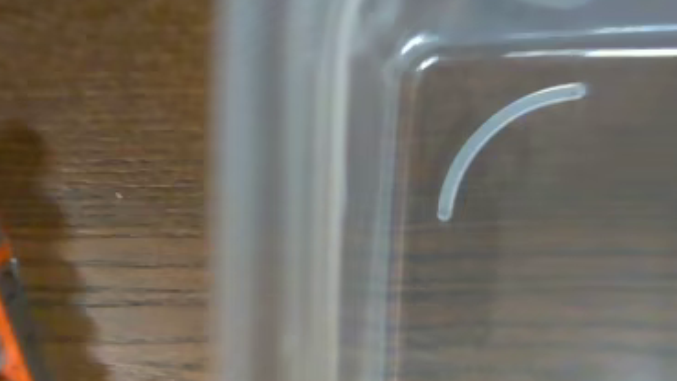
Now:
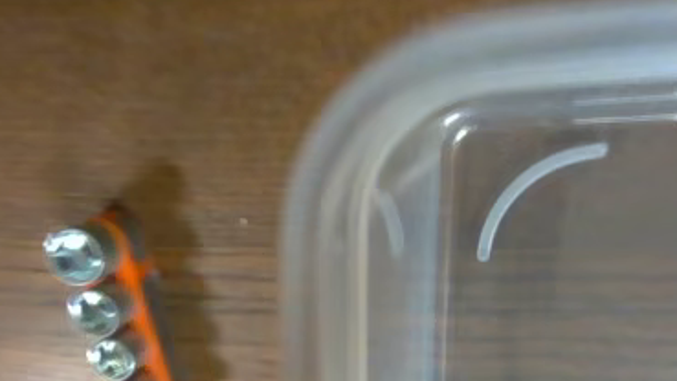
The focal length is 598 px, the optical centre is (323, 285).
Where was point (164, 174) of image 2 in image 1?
[20, 140]
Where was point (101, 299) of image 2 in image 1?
out of view
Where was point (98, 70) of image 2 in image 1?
out of view
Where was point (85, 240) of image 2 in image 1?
out of view
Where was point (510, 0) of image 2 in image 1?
out of view
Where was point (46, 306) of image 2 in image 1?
out of view
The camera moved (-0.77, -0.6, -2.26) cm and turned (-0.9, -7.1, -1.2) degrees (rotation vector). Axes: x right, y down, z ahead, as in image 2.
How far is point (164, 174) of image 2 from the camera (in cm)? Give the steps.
Same point in image 1: (20, 140)
Lens distortion: small
Corrected for the turn = (20, 140) rotated by (0.9, 7.1, 1.2) degrees = (110, 133)
Shift in x = 110 - 164 = -54 px
Pixels from centre = 110 - 323 = -213 px
Depth = (focal length × move right - pixels from centre × move ahead) / shift = (598 × (-0.77) - (-213) × (-2.26)) / (-54) = (-460.46 - 481.38) / (-54) = -941.84 / (-54) = 17.4 cm
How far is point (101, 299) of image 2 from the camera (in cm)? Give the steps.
Same point in image 1: out of view, so can't triangulate
Depth by eye ≈ 16.0 cm
